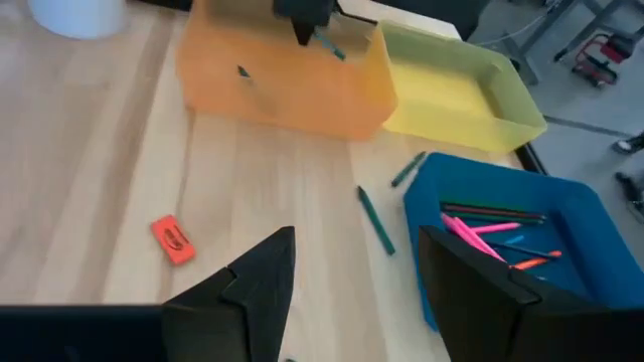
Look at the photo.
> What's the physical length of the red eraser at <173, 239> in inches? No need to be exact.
2
